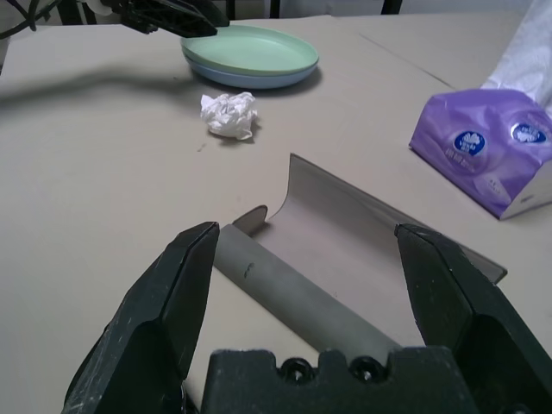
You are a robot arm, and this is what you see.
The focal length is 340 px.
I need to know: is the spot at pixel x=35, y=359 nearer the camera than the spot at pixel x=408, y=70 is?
Yes.
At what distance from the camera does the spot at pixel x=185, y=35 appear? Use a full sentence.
The image puts the spot at pixel x=185, y=35 at a depth of 36.0 cm.
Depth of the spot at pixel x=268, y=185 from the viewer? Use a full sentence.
In this image, the depth of the spot at pixel x=268, y=185 is roughly 29.7 cm.
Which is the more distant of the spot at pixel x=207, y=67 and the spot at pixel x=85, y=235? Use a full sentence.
For the spot at pixel x=207, y=67 versus the spot at pixel x=85, y=235, the deeper object is the spot at pixel x=207, y=67.
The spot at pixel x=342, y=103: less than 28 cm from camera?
No.
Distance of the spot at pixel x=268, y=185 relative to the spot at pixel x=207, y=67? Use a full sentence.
Going straight from the spot at pixel x=207, y=67 to the spot at pixel x=268, y=185 covers 20.1 cm.
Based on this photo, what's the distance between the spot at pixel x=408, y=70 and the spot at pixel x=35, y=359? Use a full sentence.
A straight line from the spot at pixel x=408, y=70 to the spot at pixel x=35, y=359 would be 57.8 cm long.
